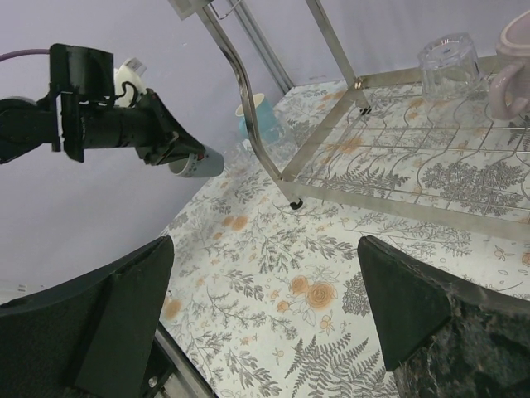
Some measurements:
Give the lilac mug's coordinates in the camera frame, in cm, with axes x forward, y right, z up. (36.1, 27.3, 13.3)
